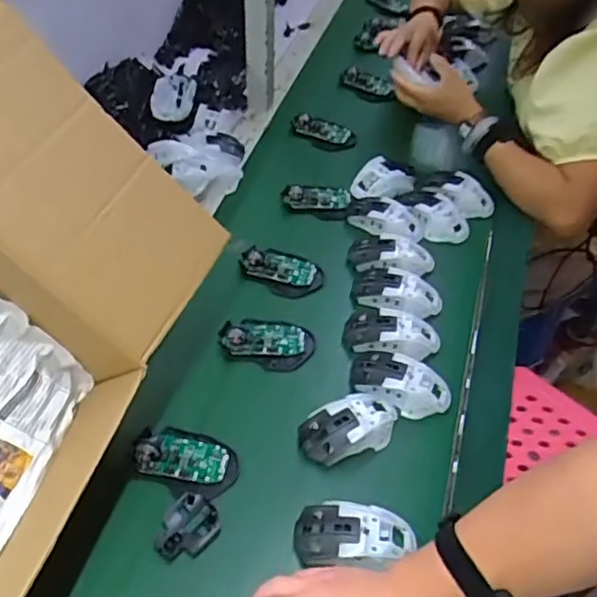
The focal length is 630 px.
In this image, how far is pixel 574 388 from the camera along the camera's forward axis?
5.176ft

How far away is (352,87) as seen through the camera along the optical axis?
46.04 inches

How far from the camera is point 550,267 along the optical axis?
1176 millimetres

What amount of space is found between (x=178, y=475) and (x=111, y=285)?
0.219 metres

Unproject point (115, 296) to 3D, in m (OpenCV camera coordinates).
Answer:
(-0.168, -0.002, 0.572)

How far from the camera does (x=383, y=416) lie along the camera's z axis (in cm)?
67.4

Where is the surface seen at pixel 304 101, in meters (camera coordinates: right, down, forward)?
(0.010, -0.343, 1.104)

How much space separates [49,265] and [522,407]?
0.812 metres

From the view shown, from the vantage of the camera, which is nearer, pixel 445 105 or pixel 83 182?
pixel 83 182

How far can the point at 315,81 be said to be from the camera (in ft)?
3.790

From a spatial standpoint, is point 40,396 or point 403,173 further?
point 403,173

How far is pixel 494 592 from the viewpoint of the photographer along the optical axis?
0.448 m

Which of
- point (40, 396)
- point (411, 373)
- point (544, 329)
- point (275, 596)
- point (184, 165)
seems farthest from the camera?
point (544, 329)

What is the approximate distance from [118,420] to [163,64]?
2.859ft

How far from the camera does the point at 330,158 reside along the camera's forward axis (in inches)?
41.62

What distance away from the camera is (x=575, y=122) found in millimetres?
886

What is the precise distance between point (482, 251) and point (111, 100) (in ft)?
2.139

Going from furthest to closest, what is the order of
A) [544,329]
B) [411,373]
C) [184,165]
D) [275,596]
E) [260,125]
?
[544,329] > [260,125] > [184,165] > [411,373] > [275,596]

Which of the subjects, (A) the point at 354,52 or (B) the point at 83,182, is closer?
(B) the point at 83,182

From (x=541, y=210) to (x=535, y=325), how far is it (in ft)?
1.521

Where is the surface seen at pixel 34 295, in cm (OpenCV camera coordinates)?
(-23.1, -0.3, 54.3)

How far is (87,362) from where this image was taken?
595mm

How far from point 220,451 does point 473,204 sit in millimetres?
524
